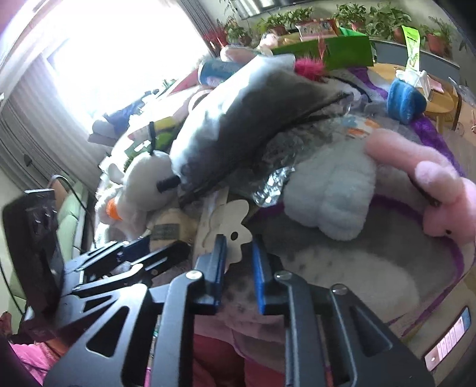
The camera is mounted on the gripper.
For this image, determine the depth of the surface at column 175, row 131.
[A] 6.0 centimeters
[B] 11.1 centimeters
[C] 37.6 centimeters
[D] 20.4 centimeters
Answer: [D]
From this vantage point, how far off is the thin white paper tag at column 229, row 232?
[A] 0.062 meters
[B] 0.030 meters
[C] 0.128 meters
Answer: [C]
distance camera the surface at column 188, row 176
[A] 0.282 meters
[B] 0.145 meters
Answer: [B]
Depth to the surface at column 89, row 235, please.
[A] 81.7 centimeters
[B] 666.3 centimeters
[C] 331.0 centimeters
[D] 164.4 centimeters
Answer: [D]
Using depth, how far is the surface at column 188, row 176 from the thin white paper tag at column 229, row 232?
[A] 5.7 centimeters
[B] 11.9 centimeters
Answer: [A]
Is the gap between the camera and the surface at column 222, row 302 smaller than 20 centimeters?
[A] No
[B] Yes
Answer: [B]
